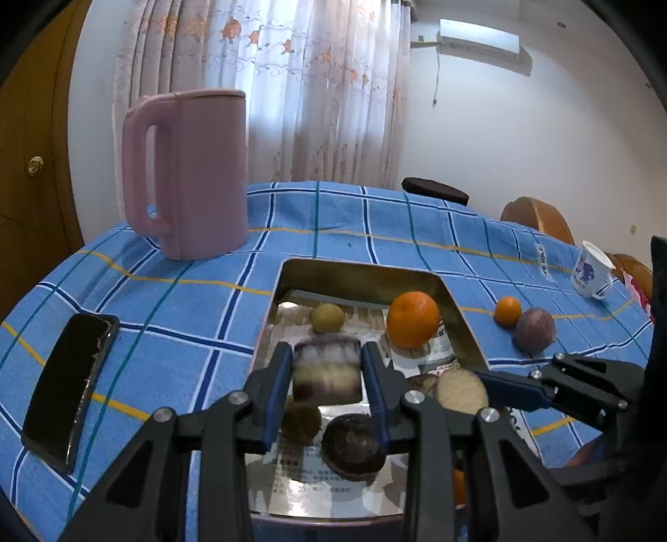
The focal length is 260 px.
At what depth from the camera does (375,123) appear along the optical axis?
1762 millimetres

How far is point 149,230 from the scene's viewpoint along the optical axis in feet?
0.761

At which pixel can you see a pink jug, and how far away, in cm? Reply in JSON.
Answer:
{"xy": [188, 175], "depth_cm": 24.2}

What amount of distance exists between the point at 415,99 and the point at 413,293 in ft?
8.742

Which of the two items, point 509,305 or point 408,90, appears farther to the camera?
point 408,90

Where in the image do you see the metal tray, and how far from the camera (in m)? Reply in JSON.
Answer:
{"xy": [359, 273], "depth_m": 0.233}

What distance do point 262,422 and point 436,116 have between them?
2.760 metres

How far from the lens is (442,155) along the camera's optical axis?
2107 millimetres

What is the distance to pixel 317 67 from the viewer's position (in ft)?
3.305

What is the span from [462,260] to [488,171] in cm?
234.3

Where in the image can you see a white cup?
(592,277)

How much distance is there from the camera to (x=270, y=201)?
1.328 ft

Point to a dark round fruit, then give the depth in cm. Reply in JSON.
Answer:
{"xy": [353, 444], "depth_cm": 11.2}

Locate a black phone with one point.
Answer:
(69, 390)

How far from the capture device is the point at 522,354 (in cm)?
20.4

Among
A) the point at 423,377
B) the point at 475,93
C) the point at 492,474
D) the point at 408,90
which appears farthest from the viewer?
the point at 408,90

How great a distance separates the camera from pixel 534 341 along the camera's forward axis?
7.35 inches

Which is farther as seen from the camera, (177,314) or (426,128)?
(426,128)

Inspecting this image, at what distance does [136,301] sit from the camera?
0.213m

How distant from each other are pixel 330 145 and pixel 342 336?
1516 mm

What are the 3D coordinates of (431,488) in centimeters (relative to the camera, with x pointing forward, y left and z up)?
(4.2, -2.5, -4.7)

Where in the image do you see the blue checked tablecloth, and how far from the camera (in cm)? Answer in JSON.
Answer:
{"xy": [167, 304], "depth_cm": 21.6}

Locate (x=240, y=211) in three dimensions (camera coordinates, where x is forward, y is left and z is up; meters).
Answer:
(0.323, 0.117, 0.100)
